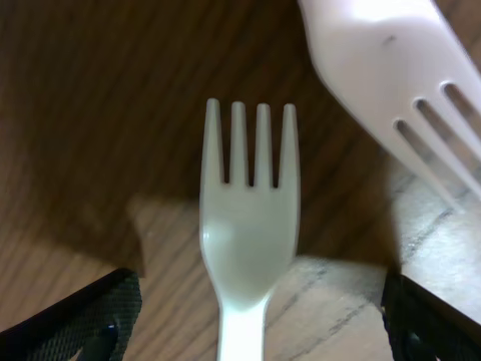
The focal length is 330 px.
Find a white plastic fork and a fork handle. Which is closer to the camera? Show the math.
White plastic fork: pixel (388, 53), depth ≈ 7.1 cm
Fork handle: pixel (241, 321), depth ≈ 10.4 cm
Compare the depths: 7.1 < 10.4
Answer: white plastic fork
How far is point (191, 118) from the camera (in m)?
0.083
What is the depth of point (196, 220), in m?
0.094
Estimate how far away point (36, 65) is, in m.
0.082
